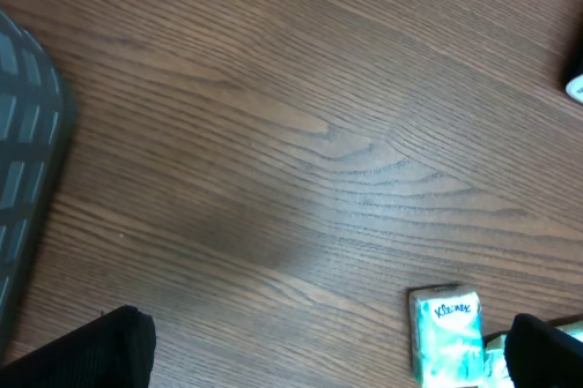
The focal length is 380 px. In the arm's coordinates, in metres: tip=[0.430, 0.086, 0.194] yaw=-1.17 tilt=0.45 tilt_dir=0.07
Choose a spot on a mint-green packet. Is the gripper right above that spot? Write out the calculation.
Mint-green packet: pixel (444, 306)
Going straight down, the gripper lands at: (285, 233)
Error right in the image ~ 0.119 m
Error up in the image ~ -0.054 m
Image right, in the arm's axes = (cos(yaw), sin(yaw)) = (cos(-1.17), sin(-1.17)) = (0.390, -0.921)
Image up, in the arm's axes = (-sin(yaw), cos(yaw)) = (0.921, 0.390)
Move = error right * image right + error up * image up = 0.119 * (0.390, -0.921) + (-0.054) * (0.921, 0.390) = (-0.003, -0.131) m
Target = tip + move = (0.430, 0.086) + (-0.003, -0.131) = (0.427, -0.045) m
Length of the move = sqrt((-0.003)**2 + (-0.131)**2) = 0.131 m
Lined up (within 0.02 m)? 0.131 >= 0.02, so no
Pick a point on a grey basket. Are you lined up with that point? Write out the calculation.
Grey basket: pixel (15, 109)
Going straight down, the gripper lands at: (285, 233)
Error right in the image ~ -0.138 m
Error up in the image ~ 0.075 m
Image right, in the arm's axes = (cos(yaw), sin(yaw)) = (cos(-1.17), sin(-1.17)) = (0.390, -0.921)
Image up, in the arm's axes = (-sin(yaw), cos(yaw)) = (0.921, 0.390)
Move = error right * image right + error up * image up = -0.138 * (0.390, -0.921) + 0.075 * (0.921, 0.390) = (0.015, 0.156) m
Target = tip + move = (0.430, 0.086) + (0.015, 0.156) = (0.445, 0.242) m
Length of the move = sqrt(0.015**2 + 0.156**2) = 0.157 m
Lined up (within 0.02 m)? 0.157 >= 0.02, so no
